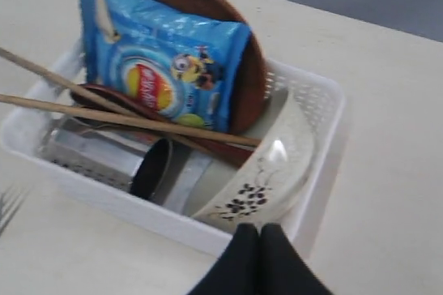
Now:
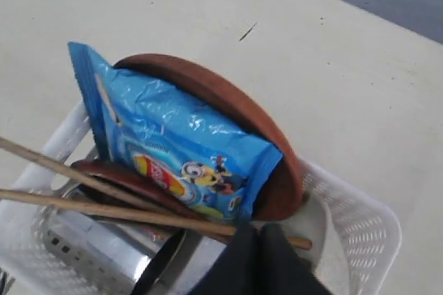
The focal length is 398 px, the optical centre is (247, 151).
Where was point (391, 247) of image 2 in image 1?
[339, 108]
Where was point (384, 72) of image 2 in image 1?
[311, 41]
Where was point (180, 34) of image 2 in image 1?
hidden
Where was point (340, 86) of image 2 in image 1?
[280, 52]
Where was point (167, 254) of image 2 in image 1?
[157, 166]
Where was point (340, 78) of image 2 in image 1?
[279, 47]
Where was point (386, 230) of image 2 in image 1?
[333, 101]
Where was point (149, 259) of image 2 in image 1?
[146, 155]
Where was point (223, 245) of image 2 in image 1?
[204, 170]
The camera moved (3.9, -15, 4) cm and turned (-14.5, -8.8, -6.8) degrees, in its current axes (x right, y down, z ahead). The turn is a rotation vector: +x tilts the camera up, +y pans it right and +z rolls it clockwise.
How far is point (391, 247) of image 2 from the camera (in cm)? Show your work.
In image 1: (339, 108)
Lens distortion: small
Without the rotation = (339, 108) rotated by (14.5, 8.8, 6.8) degrees = (426, 13)
Parallax in y = 13 - 247 = -234 px
Pixels from centre = 13 - 151 = -138 px
Depth = (focal length × move down - pixels from centre × move ahead) / parallax = (398 × (-15) - (-138) × 4) / (-234) = (-5970 - (-552)) / (-234) = -5418 / (-234) = 23.2 cm
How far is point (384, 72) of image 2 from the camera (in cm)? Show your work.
In image 1: (311, 41)
Lens distortion: small
Without the rotation = (311, 41) rotated by (14.5, 8.8, 6.8) degrees = (409, -72)
Parallax in y = -72 - 72 = -144 px
Pixels from centre = -72 - 151 = -223 px
Depth = (focal length × move down - pixels from centre × move ahead) / parallax = (398 × (-15) - (-223) × 4) / (-144) = (-5970 - (-892)) / (-144) = -5078 / (-144) = 35.3 cm
